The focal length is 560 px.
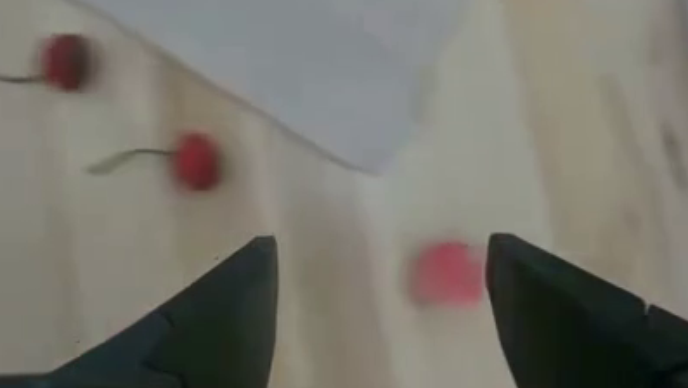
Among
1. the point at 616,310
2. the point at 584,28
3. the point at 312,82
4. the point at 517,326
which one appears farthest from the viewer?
the point at 584,28

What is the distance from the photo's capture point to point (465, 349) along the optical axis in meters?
0.266

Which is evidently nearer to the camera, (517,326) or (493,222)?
(517,326)

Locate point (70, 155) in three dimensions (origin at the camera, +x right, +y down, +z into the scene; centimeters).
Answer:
(-11.4, -1.6, 23.0)

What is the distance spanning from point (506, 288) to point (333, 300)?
0.161m

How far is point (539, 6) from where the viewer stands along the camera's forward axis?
11.29 inches

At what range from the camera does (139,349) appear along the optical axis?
0.211ft

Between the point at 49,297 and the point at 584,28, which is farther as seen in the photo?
the point at 584,28

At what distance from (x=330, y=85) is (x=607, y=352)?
202mm

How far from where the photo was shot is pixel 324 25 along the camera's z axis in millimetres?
257

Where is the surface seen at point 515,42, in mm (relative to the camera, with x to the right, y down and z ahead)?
(86, -77, 282)

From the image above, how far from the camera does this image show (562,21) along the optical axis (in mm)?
289

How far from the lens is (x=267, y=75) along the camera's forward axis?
250 millimetres

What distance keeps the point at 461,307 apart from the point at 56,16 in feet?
0.725

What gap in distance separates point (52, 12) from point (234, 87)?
8.2cm

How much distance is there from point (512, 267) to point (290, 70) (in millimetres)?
178

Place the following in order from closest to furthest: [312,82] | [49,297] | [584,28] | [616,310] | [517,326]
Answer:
[616,310] < [517,326] < [49,297] < [312,82] < [584,28]

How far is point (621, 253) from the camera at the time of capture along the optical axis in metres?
0.289

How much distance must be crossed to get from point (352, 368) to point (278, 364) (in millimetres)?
33

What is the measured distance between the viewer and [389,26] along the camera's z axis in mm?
265

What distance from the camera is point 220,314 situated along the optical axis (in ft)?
0.239

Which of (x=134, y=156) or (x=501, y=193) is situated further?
(x=501, y=193)

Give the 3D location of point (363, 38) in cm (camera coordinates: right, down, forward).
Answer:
(0.9, -7.3, 26.1)
